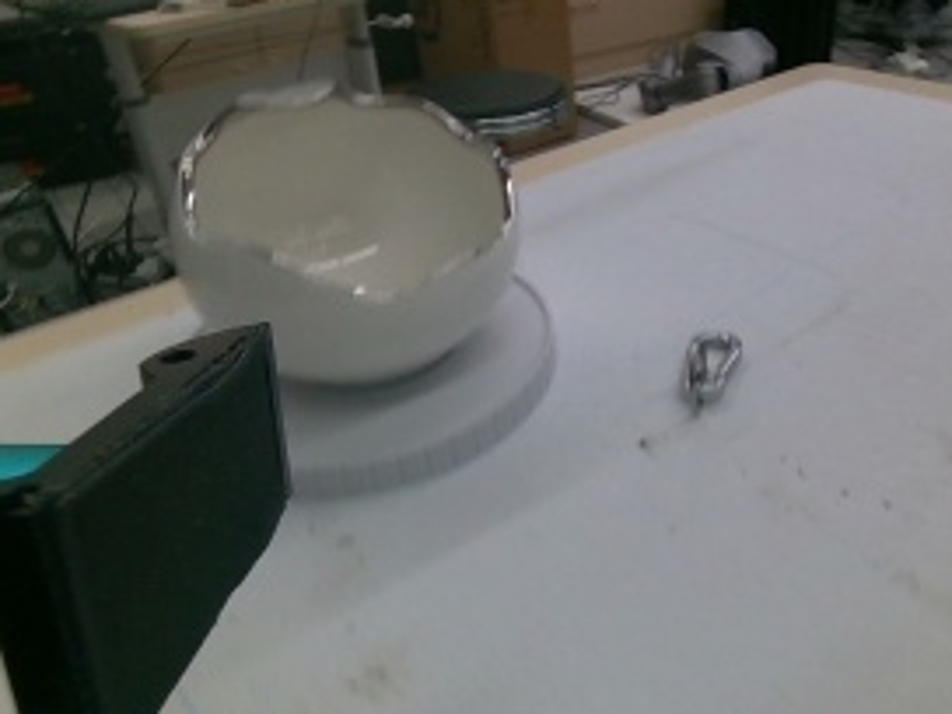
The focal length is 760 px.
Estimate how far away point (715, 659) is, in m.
0.213
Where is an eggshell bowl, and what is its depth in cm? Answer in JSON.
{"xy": [344, 232], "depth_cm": 35.1}
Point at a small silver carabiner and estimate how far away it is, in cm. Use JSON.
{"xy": [712, 358], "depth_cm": 33.9}
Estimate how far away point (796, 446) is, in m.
0.288
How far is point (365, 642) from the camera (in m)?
0.221
